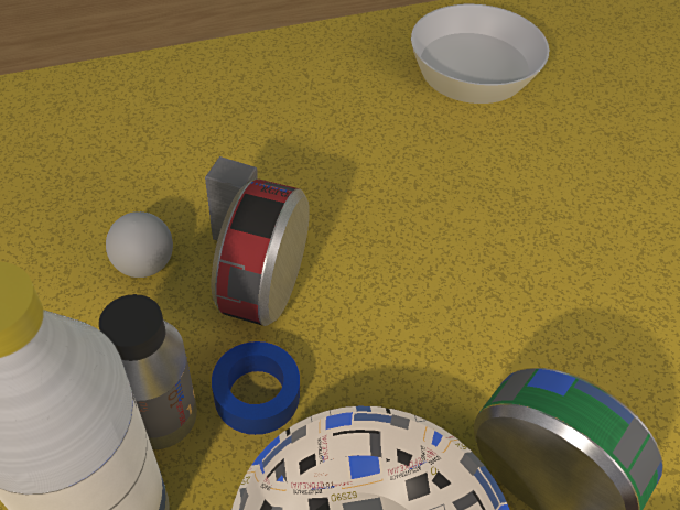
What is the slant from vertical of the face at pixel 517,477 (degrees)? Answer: 0
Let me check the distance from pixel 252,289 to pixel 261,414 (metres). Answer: 0.069
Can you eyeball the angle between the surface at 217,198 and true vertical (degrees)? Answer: 0
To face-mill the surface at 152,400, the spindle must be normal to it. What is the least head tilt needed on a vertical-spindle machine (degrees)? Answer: 90
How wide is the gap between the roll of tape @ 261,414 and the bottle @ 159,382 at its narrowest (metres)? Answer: 0.010
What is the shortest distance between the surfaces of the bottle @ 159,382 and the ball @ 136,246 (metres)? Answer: 0.068
